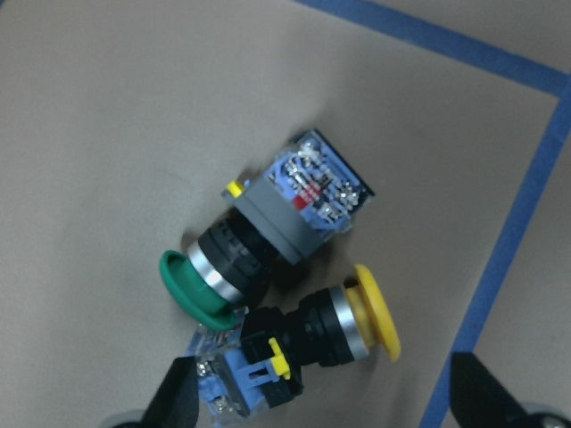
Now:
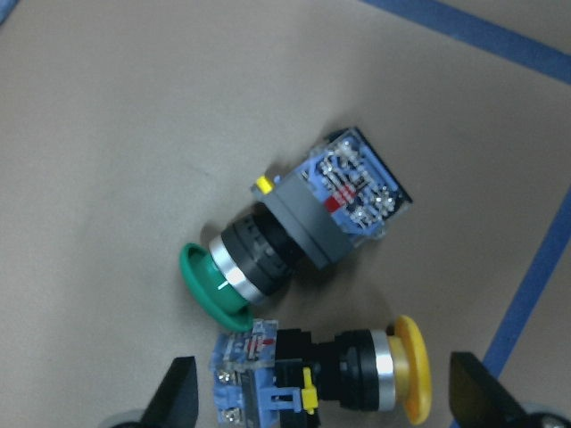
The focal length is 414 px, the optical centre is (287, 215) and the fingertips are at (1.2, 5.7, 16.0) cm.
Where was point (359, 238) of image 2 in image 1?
[328, 233]
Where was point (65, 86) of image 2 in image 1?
[39, 98]
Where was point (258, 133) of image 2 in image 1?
[228, 137]
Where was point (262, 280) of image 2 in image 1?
[240, 279]
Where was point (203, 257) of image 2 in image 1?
[183, 263]
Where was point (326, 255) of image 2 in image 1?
[298, 251]
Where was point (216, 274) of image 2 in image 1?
[195, 278]
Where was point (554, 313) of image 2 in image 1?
[517, 298]
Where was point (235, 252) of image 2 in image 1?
[211, 256]
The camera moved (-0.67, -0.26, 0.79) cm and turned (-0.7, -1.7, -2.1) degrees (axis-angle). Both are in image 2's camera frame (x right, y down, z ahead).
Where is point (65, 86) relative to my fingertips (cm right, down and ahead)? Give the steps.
Match in image 1: (39, 98)
Lens distortion: small
Without the rotation = (39, 98) rotated by (0.7, 1.7, 2.1) degrees = (59, 86)
Parallax in x = 59 - 65 = -6 px, too small to triangulate
Depth ~ 16.3 cm
Right of the camera = (x - centre x) * depth / focal length = (65 - 287) * 16.3 / 414 = -8.7 cm
Down from the camera = (y - centre y) * depth / focal length = (86 - 215) * 16.3 / 414 = -5.1 cm
From the fingertips = (right, down, depth) - fingertips = (-8.7, -5.1, 16.3) - (1.2, 5.7, 16.0) = (-9.9, -10.8, 0.3) cm
Between the fingers? no
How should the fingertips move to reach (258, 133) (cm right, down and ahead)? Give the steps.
Match in image 1: (228, 137)
Lens distortion: small
Without the rotation = (228, 137) rotated by (0.7, 1.7, 2.1) degrees = (243, 130)
Parallax in x = 243 - 258 = -15 px
Pixels from centre = 243 - 287 = -44 px
Depth = (focal length * move right - pixels from centre * move ahead) / parallax = (414 * (-0.67) - (-44) * 0.79) / (-15) = (-277.38 - (-34.76)) / (-15) = -242.62 / (-15) = 16.2 cm
Right of the camera = (x - centre x) * depth / focal length = (258 - 287) * 16.2 / 414 = -1.1 cm
Down from the camera = (y - centre y) * depth / focal length = (133 - 215) * 16.2 / 414 = -3.2 cm
From the fingertips = (right, down, depth) - fingertips = (-1.1, -3.2, 16.2) - (1.2, 5.7, 16.0) = (-2.3, -8.9, 0.2) cm
Between the fingers? no
